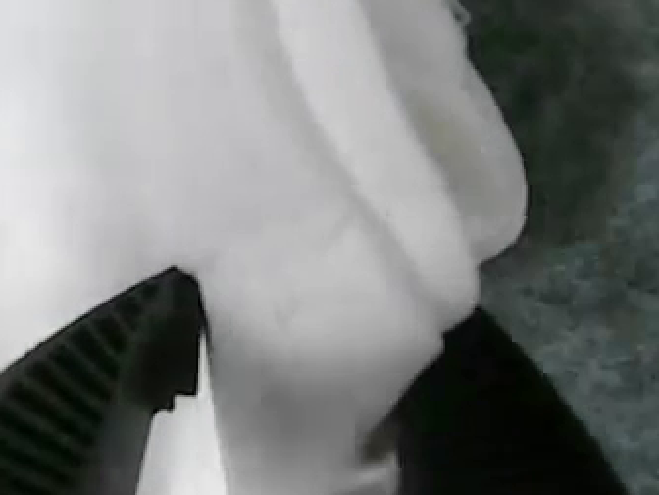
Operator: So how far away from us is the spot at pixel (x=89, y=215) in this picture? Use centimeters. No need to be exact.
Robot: 12
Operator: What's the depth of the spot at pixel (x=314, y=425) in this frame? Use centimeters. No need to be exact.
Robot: 11
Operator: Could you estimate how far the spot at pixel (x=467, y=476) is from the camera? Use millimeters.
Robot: 91
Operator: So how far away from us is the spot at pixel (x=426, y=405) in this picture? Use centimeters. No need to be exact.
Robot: 10
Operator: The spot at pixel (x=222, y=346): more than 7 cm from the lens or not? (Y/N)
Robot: Y.
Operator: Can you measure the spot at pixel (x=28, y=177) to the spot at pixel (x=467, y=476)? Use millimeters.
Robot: 66
